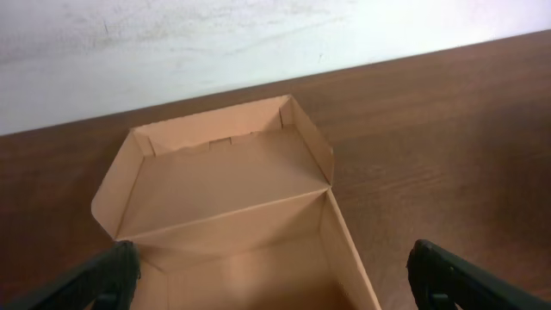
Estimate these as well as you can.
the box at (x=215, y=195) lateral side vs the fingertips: left
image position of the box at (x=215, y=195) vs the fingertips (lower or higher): higher
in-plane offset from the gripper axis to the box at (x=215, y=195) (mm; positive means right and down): (-57, 78)
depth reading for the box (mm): 266
